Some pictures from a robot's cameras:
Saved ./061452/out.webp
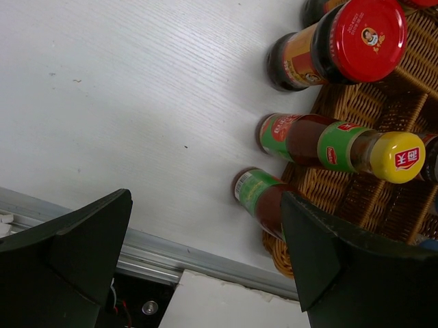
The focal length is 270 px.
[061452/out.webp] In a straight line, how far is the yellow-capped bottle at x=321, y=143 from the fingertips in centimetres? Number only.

12.0

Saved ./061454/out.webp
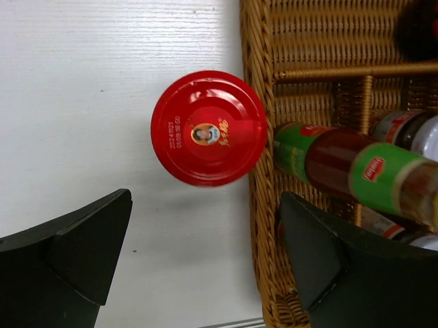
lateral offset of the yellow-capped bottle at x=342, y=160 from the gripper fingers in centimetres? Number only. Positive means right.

8.9

